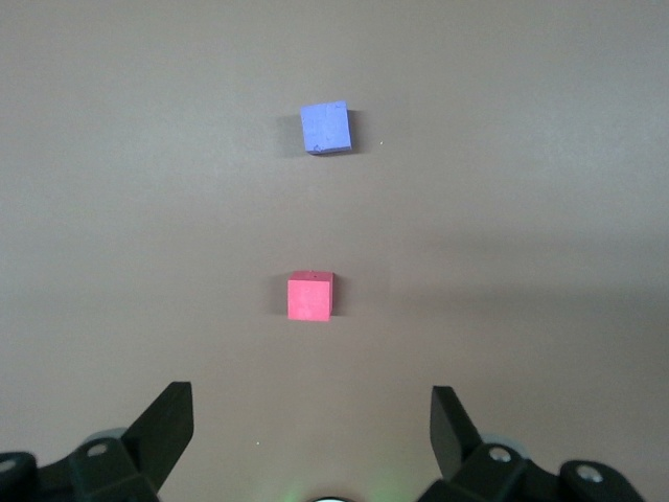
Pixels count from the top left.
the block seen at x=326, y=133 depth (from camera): 53.3 centimeters
